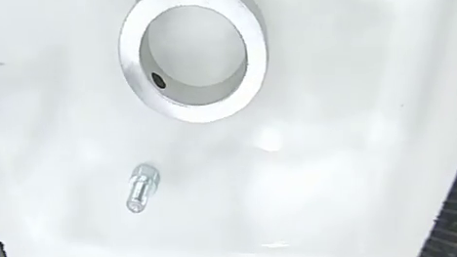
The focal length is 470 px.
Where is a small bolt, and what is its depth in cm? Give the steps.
Position in the image: (140, 188)
Edges: (134, 213), (150, 164)
Size in the image = √((150 − 134)² + (213 − 164)²) = 52 px
Real size ≈ 2.2 cm
Distance from the camera = focal length × real size ÷ size in the image = 470 × 2.2 ÷ 52 = 19.9 cm
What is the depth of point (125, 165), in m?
0.203
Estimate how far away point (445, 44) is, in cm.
16.5
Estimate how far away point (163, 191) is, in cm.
21.1
